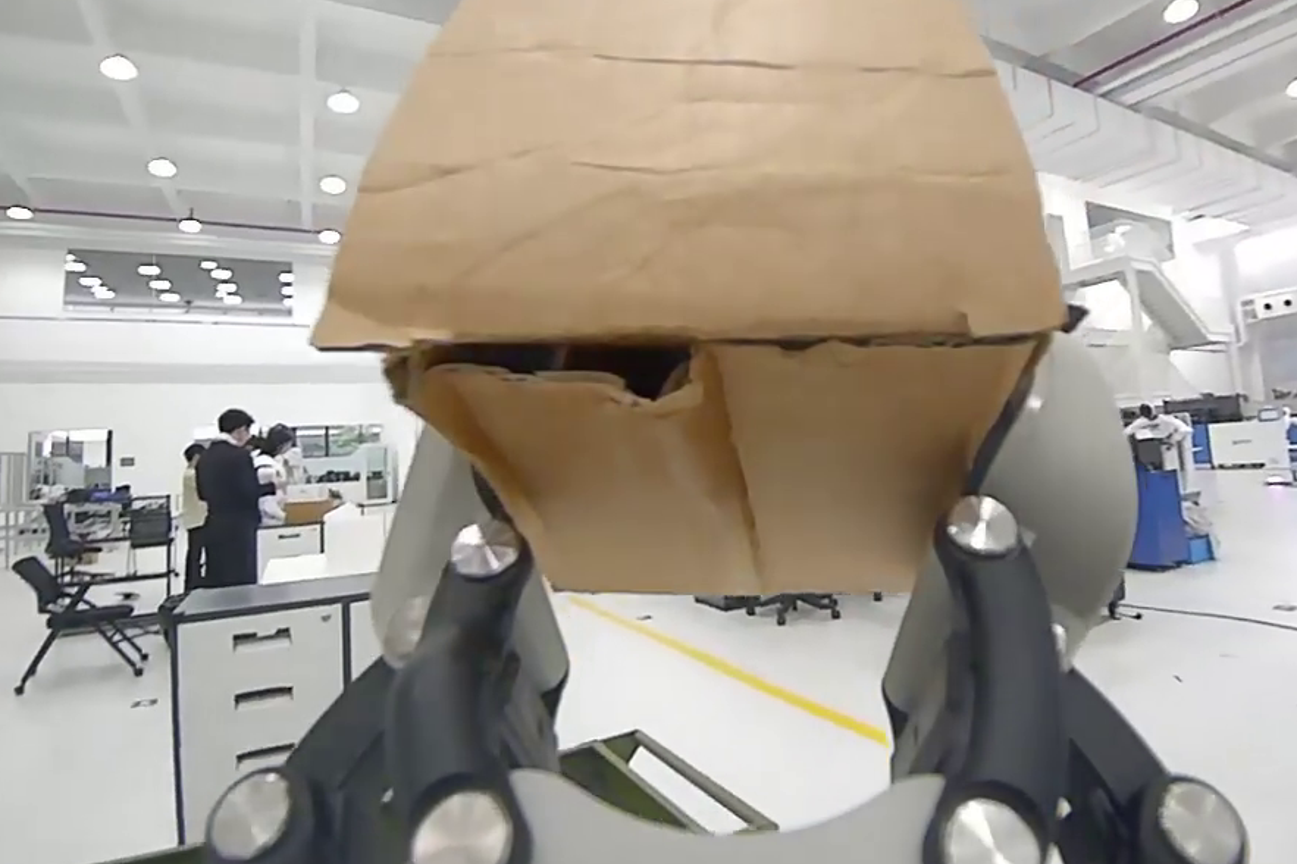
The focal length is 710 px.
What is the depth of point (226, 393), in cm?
668.2
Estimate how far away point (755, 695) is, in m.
3.368
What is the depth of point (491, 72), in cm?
9.1
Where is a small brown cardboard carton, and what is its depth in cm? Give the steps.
Pixel: (711, 257)
Edges: (330, 294), (1056, 274)
Span in pixels = sqrt((1056 - 330)**2 + (294 - 274)**2) = 726 px
Actual span ~ 7.7 cm
Distance = focal length * actual span / span in pixels = 710 * 7.7 / 726 = 7.5 cm
